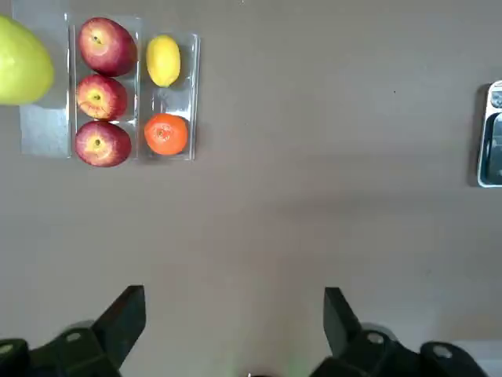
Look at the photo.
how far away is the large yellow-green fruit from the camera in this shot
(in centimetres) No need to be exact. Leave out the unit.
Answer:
39
